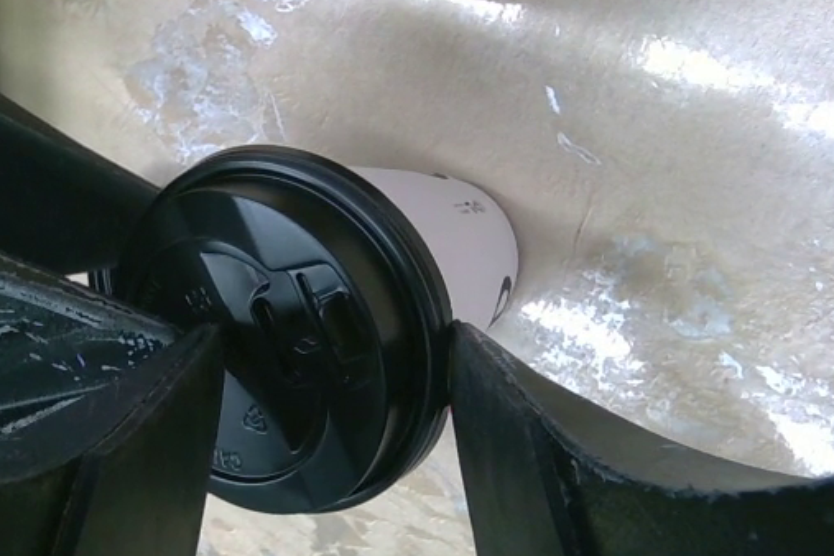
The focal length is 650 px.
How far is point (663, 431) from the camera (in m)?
0.223
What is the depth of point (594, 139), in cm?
21.7
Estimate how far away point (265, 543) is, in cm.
32.6
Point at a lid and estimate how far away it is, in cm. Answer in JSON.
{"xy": [293, 331], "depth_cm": 13.4}
